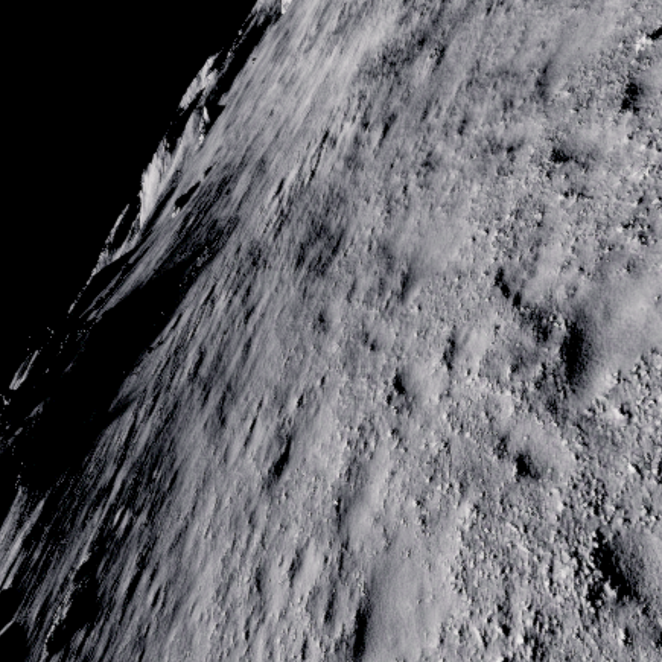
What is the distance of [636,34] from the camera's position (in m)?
7.60

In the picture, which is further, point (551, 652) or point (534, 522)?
point (534, 522)

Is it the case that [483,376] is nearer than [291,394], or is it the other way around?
[483,376]

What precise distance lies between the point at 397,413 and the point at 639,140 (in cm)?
471

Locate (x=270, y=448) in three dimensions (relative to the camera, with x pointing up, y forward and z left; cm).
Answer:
(-250, 1010, 130)

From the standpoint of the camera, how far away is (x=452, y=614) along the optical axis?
16.3 feet

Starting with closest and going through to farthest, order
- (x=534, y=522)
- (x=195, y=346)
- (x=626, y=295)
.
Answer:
(x=534, y=522) → (x=626, y=295) → (x=195, y=346)

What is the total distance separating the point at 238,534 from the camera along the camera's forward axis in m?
9.30

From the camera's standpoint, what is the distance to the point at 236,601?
818cm

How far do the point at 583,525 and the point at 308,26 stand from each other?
61168 mm

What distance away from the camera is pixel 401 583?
568 cm

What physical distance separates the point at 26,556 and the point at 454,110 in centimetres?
2406

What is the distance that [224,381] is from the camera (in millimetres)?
14386

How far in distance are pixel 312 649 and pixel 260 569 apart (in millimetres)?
2128

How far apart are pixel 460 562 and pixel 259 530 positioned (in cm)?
467

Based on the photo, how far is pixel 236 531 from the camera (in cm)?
940

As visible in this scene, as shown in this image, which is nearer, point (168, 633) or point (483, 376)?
point (483, 376)

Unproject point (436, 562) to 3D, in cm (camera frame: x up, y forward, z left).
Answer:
(-266, 546, -120)

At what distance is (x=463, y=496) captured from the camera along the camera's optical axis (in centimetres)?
565

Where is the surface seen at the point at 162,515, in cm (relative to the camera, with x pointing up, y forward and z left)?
(-503, 1277, 461)

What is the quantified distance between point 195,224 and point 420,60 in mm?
25516

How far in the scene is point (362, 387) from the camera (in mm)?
8553

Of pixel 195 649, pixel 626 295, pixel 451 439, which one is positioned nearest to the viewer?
pixel 626 295
